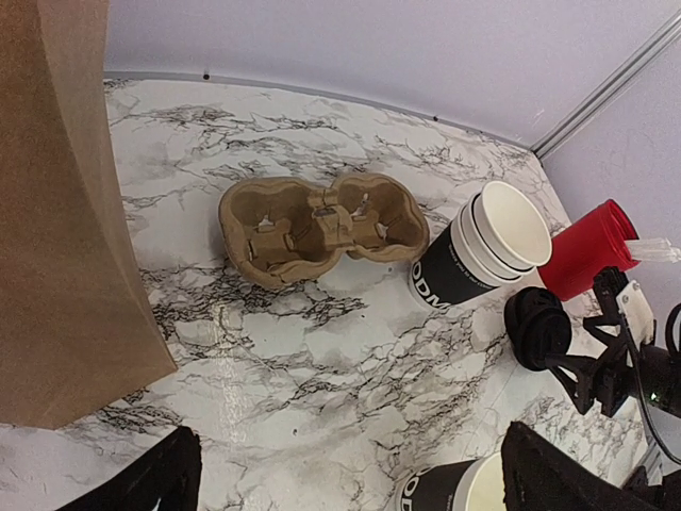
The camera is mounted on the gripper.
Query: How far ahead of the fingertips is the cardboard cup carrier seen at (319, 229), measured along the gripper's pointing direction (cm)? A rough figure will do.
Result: 25 centimeters.
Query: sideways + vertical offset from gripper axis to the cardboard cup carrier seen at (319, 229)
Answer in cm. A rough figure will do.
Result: 3 centimeters left, 2 centimeters down.
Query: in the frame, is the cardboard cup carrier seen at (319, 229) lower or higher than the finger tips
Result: Higher.
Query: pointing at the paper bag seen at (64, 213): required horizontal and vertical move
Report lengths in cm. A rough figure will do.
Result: 6 centimeters left, 7 centimeters up.
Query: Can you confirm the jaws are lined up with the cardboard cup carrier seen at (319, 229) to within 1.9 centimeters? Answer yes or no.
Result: No.
